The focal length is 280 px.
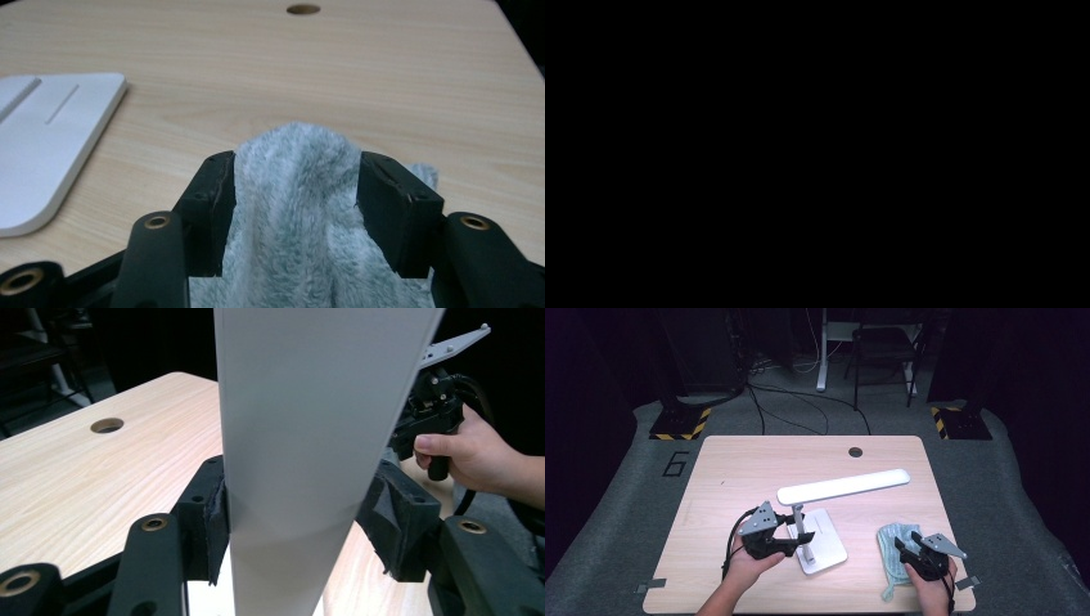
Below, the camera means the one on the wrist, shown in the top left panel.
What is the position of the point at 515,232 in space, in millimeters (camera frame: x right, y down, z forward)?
(129, 41, 146)

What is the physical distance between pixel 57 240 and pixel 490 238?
197 mm

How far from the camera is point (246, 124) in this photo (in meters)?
0.22

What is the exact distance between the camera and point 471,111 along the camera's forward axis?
0.716 feet

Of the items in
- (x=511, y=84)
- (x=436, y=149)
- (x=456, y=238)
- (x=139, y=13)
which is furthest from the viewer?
(x=139, y=13)

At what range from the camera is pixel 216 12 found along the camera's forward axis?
0.41 metres

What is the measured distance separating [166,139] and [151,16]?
11.70 inches

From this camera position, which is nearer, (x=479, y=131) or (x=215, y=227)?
(x=215, y=227)

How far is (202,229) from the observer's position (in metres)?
0.07

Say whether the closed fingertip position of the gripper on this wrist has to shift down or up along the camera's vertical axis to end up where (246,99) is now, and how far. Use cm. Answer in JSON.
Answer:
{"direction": "up", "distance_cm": 5.7}

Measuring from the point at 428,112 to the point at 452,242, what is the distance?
186 millimetres

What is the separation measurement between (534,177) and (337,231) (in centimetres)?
14.1

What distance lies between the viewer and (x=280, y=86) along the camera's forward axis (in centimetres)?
25.7

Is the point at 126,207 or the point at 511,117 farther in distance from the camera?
the point at 511,117

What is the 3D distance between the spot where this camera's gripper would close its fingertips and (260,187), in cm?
1.5

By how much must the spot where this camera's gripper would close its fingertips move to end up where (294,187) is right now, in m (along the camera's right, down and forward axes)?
(0.000, 0.005, -0.001)

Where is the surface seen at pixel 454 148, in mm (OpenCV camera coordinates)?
(126, -5, 191)

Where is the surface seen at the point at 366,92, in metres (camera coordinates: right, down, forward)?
(0.083, -0.054, 0.243)

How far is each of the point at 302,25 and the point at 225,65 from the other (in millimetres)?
127

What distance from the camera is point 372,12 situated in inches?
14.81

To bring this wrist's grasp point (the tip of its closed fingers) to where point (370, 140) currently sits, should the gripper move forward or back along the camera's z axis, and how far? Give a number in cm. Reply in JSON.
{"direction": "forward", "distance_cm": 8.8}

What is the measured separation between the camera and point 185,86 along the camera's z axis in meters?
0.27

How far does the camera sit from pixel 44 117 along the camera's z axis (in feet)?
0.72

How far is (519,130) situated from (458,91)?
0.06 m

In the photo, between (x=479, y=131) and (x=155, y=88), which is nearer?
(x=479, y=131)

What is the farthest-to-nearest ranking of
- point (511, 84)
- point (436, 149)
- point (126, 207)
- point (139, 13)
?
point (139, 13), point (511, 84), point (436, 149), point (126, 207)

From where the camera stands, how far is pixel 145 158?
0.20 m
